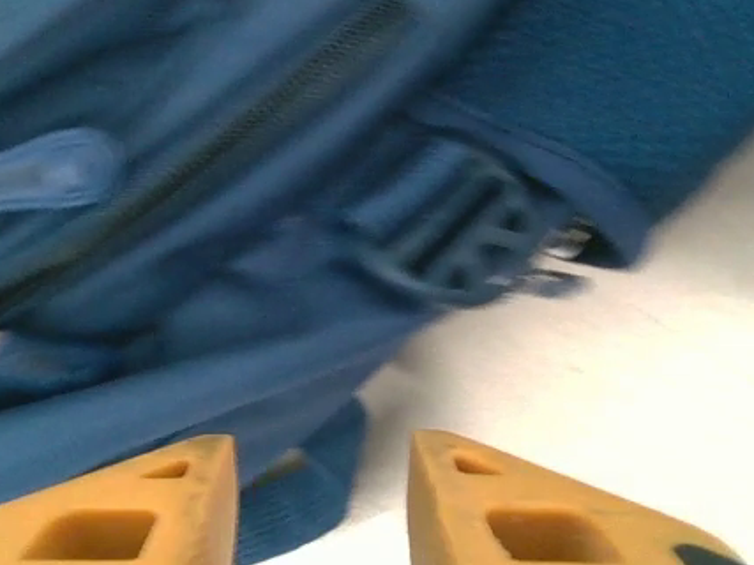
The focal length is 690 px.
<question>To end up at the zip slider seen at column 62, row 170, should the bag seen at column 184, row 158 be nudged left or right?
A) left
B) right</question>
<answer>A</answer>
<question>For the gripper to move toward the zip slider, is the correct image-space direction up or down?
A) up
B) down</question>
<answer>A</answer>
